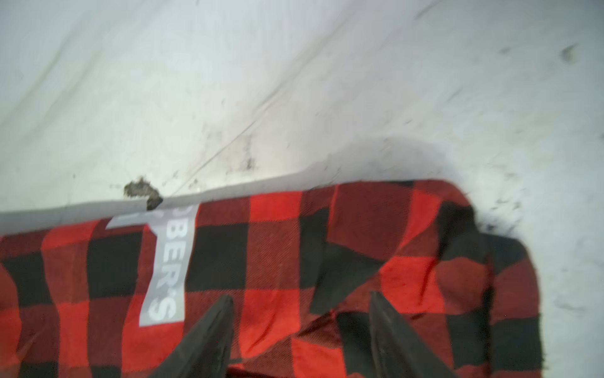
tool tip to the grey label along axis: 4.4cm
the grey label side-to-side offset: left: 8.7cm
